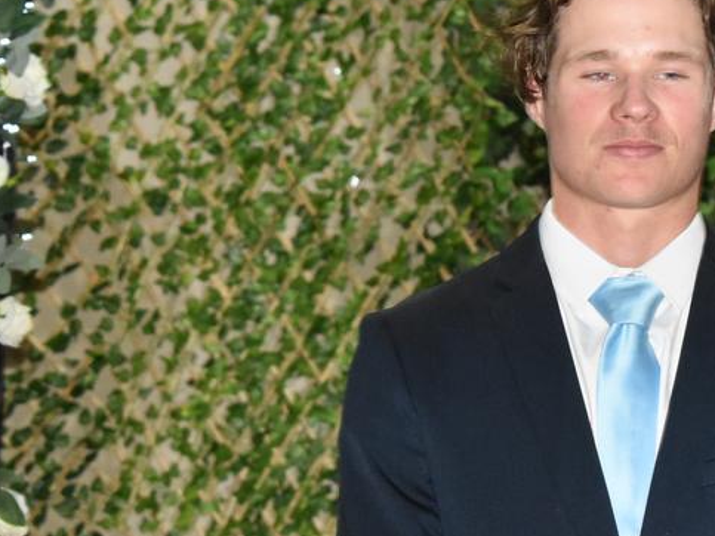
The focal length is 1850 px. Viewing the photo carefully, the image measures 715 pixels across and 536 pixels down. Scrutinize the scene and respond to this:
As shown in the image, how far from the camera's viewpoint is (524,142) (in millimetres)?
3978

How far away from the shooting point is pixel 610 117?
1683 mm

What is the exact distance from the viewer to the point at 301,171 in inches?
158

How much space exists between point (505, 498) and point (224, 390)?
2.38 metres

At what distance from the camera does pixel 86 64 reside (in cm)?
406

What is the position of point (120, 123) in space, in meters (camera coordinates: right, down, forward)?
(-0.51, -0.31, 4.01)

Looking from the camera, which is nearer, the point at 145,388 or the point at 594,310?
the point at 594,310

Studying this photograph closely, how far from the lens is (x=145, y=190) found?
13.1 ft

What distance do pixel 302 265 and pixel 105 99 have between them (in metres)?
0.56

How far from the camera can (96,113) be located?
402 centimetres

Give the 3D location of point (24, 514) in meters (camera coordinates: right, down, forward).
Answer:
(-0.54, 0.40, 3.02)

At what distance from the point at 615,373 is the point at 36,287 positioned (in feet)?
8.16

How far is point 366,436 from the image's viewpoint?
67.2 inches

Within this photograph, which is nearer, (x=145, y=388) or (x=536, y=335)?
(x=536, y=335)

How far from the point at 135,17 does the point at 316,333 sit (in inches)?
31.1

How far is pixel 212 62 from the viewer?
4005 mm

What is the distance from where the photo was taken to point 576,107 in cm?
170

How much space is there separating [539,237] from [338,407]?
222 cm

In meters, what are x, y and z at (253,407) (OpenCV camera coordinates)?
(-0.22, 0.30, 4.03)

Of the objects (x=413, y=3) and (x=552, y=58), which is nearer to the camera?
(x=552, y=58)

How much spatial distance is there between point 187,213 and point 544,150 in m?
0.79
